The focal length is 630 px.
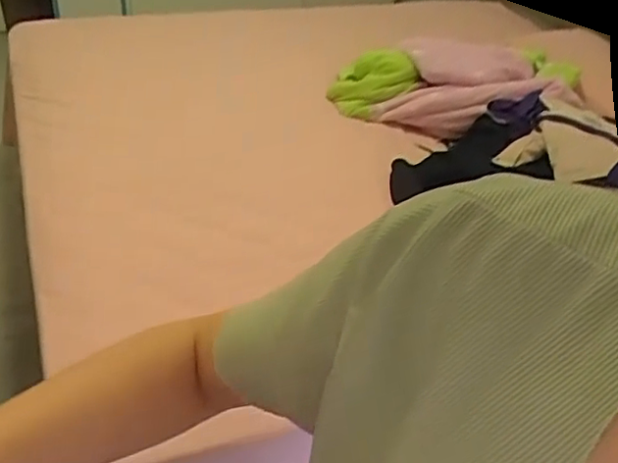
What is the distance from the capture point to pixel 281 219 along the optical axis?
1.51 m

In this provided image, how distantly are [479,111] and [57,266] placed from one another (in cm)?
111.5

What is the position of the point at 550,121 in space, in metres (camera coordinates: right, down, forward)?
(0.513, -0.234, 1.333)

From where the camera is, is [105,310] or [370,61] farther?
[370,61]

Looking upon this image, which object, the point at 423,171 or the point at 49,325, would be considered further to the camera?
the point at 423,171

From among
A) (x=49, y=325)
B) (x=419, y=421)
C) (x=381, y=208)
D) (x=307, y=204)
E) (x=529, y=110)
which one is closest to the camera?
(x=419, y=421)

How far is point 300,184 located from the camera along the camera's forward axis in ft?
5.10

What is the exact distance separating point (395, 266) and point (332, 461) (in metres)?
0.10

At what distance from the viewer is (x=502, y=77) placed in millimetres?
1738

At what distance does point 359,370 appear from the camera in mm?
278

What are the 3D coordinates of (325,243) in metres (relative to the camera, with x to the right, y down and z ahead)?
(0.043, 0.032, 1.653)

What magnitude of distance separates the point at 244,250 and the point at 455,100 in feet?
2.32

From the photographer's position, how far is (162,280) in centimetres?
138.2

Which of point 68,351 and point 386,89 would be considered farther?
point 386,89

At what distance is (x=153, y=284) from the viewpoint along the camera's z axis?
1.37 m

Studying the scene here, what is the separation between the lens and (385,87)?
5.556 feet

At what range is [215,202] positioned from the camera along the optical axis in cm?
139.3

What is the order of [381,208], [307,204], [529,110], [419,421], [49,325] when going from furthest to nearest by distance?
1. [381,208]
2. [307,204]
3. [529,110]
4. [49,325]
5. [419,421]

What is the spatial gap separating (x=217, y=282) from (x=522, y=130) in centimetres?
76.0

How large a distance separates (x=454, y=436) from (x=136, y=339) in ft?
0.73

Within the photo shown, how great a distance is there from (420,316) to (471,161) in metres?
1.22

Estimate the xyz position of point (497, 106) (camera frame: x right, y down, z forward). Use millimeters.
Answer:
(461, -305, 1535)

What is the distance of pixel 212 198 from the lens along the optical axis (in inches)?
54.95
